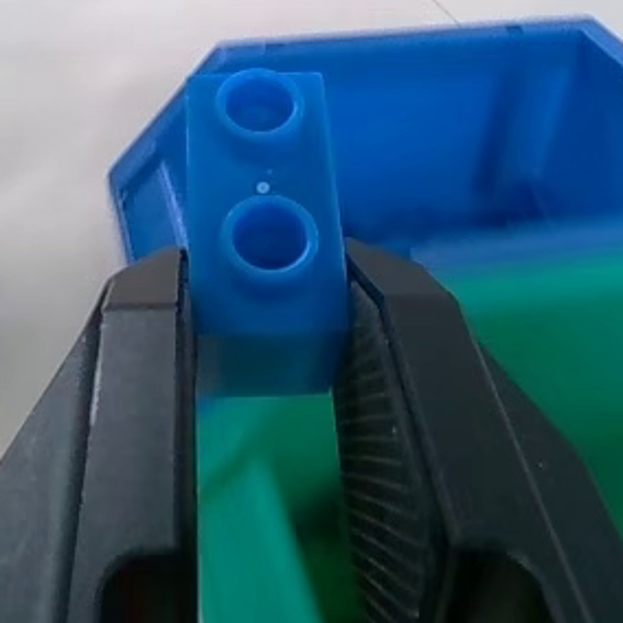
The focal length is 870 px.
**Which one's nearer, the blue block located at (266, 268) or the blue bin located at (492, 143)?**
the blue block

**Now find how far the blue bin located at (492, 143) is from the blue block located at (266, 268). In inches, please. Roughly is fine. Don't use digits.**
ten inches

